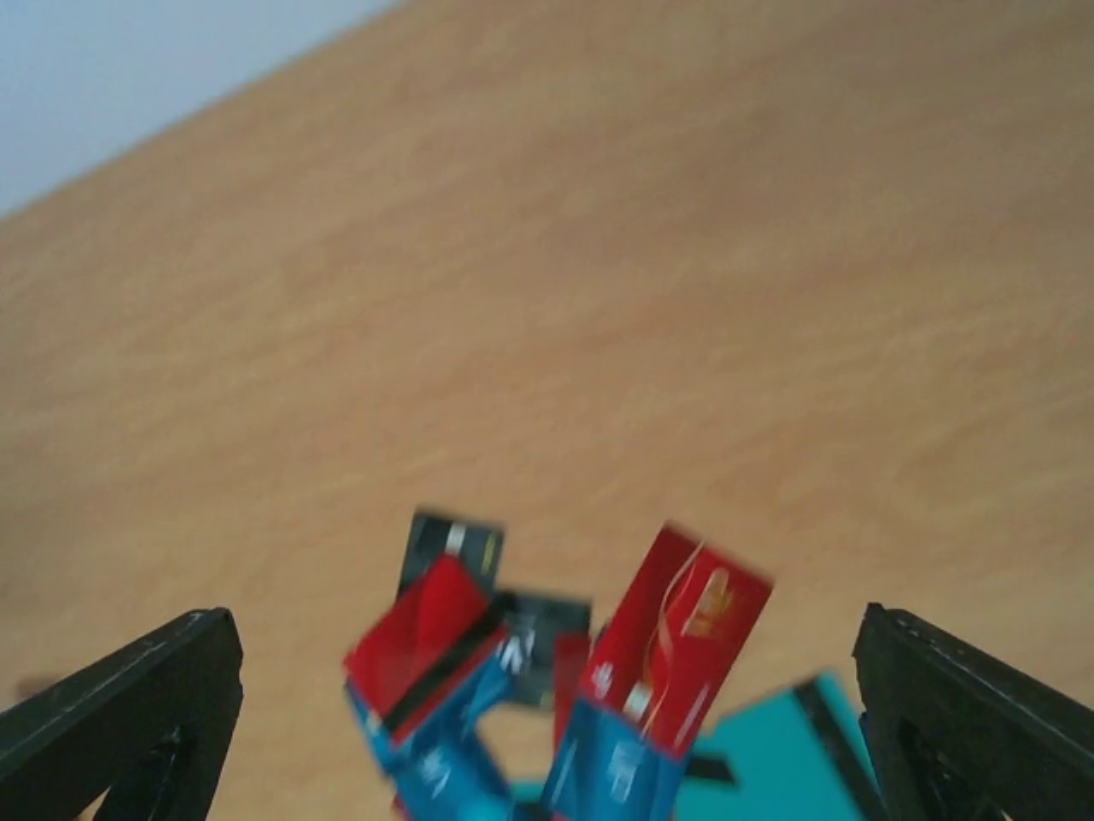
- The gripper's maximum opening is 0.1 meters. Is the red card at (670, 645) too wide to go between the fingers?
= no
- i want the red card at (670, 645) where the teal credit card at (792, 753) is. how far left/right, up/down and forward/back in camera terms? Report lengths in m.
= 0.044 to the right, then 0.034 down, then 0.026 back
